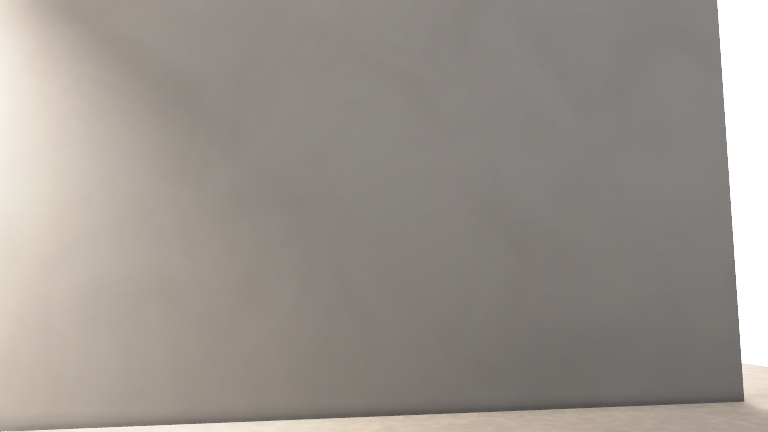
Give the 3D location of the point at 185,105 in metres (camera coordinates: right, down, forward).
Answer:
(-0.565, -0.314, 1.686)

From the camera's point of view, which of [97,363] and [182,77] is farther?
[182,77]

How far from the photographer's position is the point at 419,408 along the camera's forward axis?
5.639 feet

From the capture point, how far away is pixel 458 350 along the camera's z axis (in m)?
1.762

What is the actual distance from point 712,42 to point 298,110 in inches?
57.84

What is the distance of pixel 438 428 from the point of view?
155.1cm

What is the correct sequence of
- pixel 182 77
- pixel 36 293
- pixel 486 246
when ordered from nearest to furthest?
pixel 36 293
pixel 182 77
pixel 486 246

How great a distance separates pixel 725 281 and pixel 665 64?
2.486 feet

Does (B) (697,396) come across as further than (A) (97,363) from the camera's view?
Yes

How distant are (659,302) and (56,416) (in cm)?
179.3

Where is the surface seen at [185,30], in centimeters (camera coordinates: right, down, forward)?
(-57.3, -53.6, 171.1)

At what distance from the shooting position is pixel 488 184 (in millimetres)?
1843

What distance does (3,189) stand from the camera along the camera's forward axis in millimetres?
1566

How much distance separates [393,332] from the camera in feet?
5.674

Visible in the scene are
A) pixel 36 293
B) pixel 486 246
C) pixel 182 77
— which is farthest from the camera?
pixel 486 246

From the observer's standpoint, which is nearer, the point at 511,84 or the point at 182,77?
the point at 182,77

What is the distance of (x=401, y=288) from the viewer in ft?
5.740

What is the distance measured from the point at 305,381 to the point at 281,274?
0.307 metres

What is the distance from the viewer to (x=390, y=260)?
1.753 meters

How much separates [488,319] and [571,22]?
1.020m

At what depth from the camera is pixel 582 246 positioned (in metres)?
1.883

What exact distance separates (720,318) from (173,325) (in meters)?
1.715

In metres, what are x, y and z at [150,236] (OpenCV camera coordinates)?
(-0.641, 0.056, 1.626)
